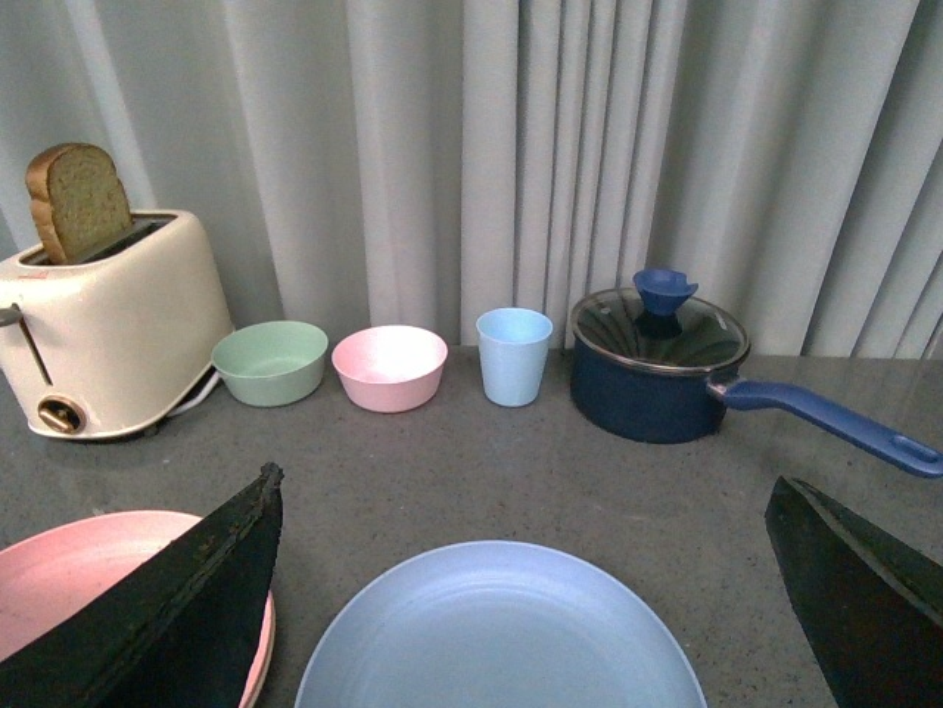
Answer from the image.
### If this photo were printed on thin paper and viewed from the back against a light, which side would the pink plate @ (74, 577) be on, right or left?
Right.

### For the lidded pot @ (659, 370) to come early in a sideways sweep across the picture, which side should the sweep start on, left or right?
Right.

